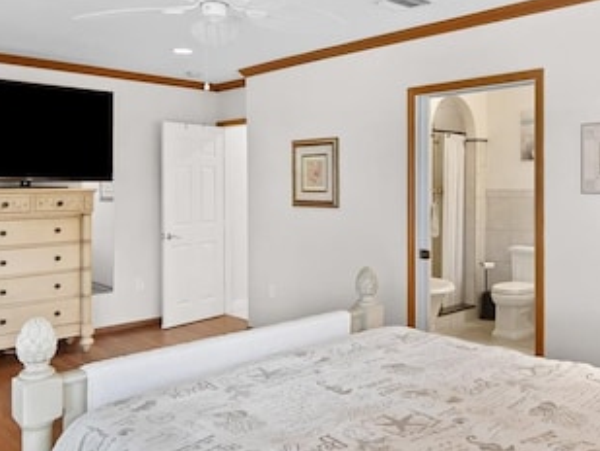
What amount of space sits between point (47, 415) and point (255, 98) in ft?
12.5

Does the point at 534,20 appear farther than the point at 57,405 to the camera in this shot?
Yes

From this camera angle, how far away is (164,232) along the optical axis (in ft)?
19.0

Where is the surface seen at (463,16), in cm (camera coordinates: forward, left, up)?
(359, -103, 131)

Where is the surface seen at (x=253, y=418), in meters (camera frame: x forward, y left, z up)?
(1.80, 0.13, -0.56)

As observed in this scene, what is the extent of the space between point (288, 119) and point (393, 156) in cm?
119

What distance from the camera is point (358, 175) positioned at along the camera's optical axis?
446 cm

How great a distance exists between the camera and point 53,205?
493 cm

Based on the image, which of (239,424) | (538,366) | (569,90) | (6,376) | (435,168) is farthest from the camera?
(435,168)

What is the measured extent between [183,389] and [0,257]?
3232 millimetres

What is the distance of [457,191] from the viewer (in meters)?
5.58

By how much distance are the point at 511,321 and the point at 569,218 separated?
195 cm

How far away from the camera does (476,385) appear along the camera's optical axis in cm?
207

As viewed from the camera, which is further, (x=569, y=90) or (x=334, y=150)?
(x=334, y=150)

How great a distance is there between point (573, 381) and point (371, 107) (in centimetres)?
268

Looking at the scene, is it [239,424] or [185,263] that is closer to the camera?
[239,424]

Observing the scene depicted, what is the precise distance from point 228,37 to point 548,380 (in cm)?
187

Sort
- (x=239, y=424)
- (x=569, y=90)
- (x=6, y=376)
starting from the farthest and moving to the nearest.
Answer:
(x=6, y=376) → (x=569, y=90) → (x=239, y=424)

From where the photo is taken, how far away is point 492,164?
5.74 metres

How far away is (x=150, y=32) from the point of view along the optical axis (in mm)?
4081

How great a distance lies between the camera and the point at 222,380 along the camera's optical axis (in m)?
2.15

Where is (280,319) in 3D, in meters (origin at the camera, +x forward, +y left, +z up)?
(5.17, 0.15, -0.79)

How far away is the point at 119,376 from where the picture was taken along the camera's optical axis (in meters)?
2.11
